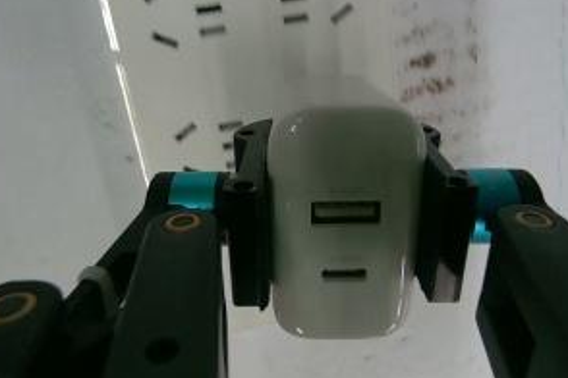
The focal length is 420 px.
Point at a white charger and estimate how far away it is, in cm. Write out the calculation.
Position in the image: (346, 141)
Opposite edges: (273, 202), (417, 215)
Apparent size = sqrt((417 - 273)**2 + (215 - 202)**2) = 145 px
Actual size ~ 2.9 cm
Distance from the camera = focal length * actual size / apparent size = 420 * 2.9 / 145 = 8.4 cm
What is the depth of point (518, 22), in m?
0.17
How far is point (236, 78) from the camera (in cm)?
12.9
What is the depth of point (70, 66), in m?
0.15
